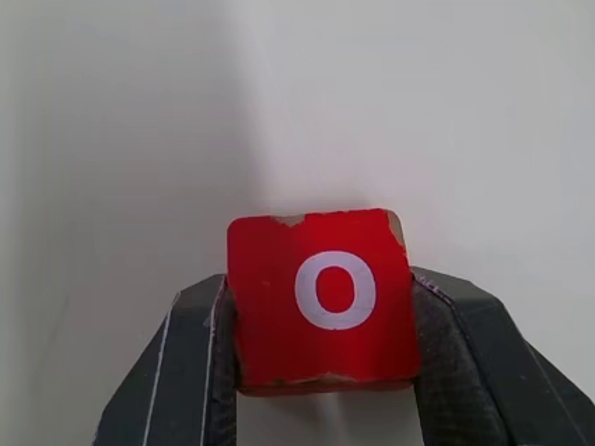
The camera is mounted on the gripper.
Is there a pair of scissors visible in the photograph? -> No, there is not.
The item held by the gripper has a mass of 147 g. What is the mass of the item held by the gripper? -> The item held by the gripper has a mass of 147 g.
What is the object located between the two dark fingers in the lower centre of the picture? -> It is a small block with a red face.
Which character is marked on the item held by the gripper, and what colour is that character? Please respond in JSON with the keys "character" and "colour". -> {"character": "O", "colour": "white"}
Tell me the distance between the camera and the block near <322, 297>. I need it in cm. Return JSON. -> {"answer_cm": 9.5}
